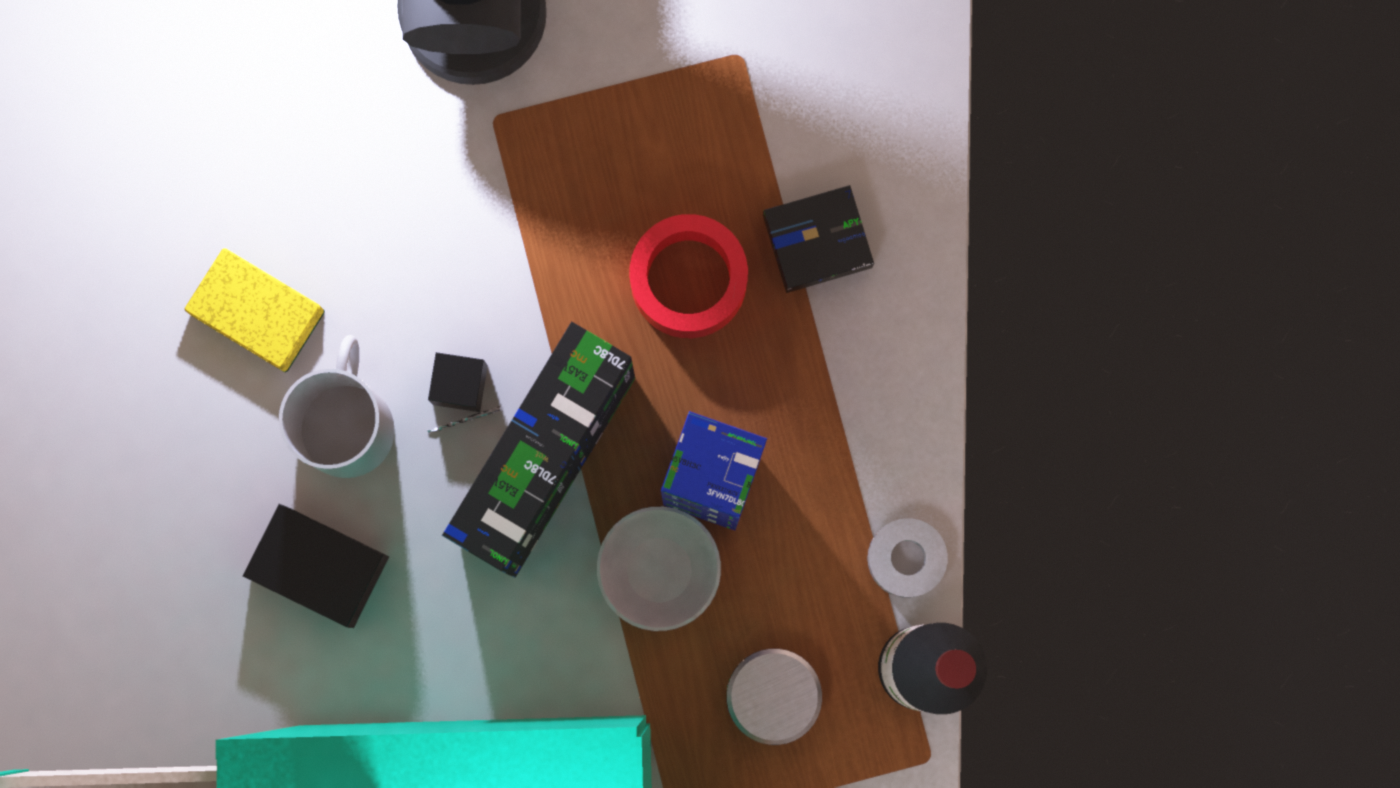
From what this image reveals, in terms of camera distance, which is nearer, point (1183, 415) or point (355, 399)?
point (355, 399)

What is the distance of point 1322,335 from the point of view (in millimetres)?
2867

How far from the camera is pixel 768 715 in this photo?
2104mm

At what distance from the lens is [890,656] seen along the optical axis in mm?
2024

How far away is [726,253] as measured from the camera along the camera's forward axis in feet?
7.013

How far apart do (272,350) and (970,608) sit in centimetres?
102.9

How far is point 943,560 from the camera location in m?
2.136

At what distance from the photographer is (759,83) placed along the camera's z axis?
2206 mm

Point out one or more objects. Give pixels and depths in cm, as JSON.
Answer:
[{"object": "bottle", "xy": [933, 668], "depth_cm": 188.0}, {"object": "sponge", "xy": [254, 309], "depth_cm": 214.9}]

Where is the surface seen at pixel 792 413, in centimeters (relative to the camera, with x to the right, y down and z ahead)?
(8.5, 1.8, 217.0)

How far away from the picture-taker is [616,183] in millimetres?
2193

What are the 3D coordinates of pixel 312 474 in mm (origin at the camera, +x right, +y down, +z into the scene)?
(-354, 74, 2163)

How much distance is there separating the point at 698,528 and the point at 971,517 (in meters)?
0.788

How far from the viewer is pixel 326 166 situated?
7.203ft

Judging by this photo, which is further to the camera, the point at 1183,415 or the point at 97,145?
the point at 1183,415

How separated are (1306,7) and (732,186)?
1054mm

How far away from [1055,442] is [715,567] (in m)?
0.846

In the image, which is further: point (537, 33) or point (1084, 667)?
point (1084, 667)
